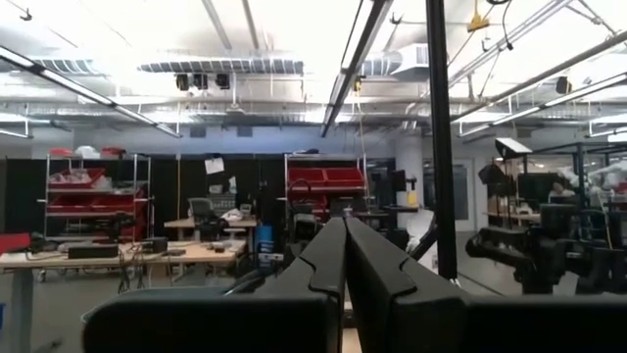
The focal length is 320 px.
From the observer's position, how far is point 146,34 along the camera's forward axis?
3.62m

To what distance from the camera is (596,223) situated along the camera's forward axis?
4.89 metres

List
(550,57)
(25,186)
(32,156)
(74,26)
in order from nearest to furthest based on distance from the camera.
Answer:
(74,26) → (550,57) → (25,186) → (32,156)

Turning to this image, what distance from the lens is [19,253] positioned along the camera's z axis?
207.1cm

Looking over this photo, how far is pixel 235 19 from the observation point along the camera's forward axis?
3.44 m

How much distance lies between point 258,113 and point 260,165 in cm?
85.4

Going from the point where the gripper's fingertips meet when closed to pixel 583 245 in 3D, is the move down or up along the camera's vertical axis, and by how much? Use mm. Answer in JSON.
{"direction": "down", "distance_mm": 118}

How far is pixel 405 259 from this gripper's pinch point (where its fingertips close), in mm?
38

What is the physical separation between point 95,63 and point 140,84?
969 mm

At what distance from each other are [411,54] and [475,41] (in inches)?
29.46

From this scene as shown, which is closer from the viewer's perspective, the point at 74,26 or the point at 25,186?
the point at 74,26

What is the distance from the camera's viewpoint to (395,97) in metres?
5.00

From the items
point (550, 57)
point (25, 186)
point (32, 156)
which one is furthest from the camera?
point (32, 156)

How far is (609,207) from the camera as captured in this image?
4.86 metres

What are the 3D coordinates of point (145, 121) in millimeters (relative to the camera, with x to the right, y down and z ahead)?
(-2789, -951, 5153)

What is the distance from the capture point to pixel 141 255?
6.683ft

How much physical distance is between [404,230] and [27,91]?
5.59m

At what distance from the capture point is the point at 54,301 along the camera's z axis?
3351mm

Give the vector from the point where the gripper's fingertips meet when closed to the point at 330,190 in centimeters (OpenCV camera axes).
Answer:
(21.3, 15.5, 477.2)

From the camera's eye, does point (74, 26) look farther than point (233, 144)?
No

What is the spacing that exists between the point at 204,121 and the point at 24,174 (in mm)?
2706

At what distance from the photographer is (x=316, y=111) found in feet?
17.23

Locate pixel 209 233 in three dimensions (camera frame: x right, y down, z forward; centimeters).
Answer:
(-95.2, 48.5, 281.8)

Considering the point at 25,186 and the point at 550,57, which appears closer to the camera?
the point at 550,57

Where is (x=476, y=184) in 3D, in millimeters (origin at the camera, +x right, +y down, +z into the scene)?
(2803, 96, 5513)

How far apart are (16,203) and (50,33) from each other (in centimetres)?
275.7

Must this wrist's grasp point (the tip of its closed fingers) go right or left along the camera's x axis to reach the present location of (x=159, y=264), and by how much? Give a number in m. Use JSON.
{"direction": "left", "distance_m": 0.995}
